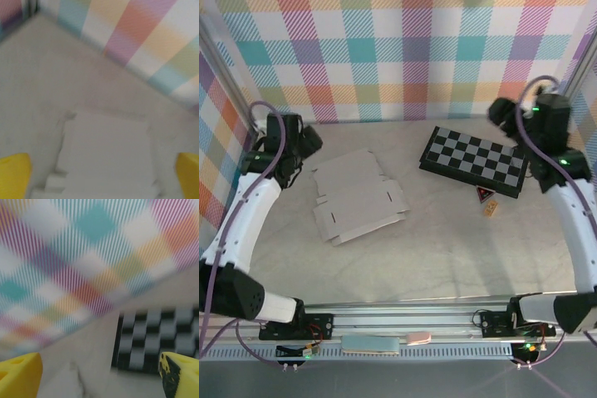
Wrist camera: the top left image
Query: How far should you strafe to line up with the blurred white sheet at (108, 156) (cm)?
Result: right: 1.5 cm
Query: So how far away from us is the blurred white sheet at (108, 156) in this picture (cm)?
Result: about 38.4 cm
